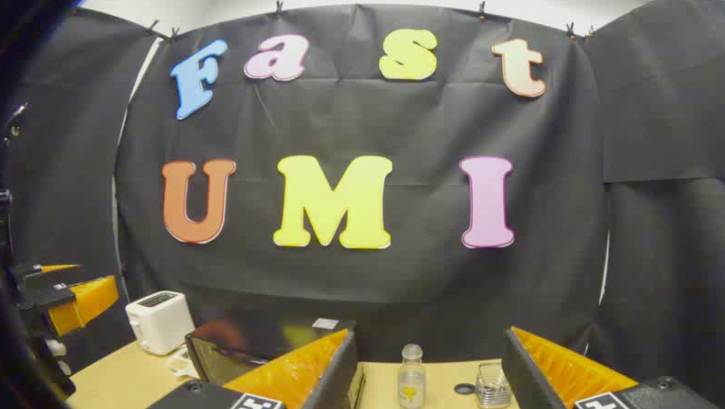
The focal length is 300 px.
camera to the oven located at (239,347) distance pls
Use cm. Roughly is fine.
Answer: Approximately 47 centimeters
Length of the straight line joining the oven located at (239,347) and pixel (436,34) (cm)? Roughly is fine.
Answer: Approximately 118 centimeters
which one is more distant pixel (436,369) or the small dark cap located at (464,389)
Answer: Pixel (436,369)
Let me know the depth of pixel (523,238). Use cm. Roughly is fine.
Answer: Approximately 78 centimeters
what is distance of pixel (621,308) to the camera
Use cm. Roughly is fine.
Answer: Approximately 61 centimeters
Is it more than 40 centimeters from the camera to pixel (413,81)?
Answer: Yes
